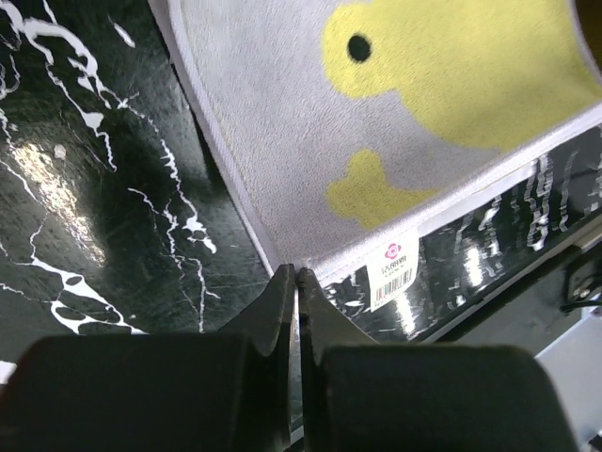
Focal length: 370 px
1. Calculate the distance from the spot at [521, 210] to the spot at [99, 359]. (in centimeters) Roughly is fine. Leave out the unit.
37
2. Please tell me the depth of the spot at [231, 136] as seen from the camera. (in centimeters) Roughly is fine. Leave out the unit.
18
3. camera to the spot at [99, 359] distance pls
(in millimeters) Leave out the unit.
33
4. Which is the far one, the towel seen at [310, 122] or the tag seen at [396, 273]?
tag
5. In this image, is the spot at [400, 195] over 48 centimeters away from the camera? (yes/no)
no
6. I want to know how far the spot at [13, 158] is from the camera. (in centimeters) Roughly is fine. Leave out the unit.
16
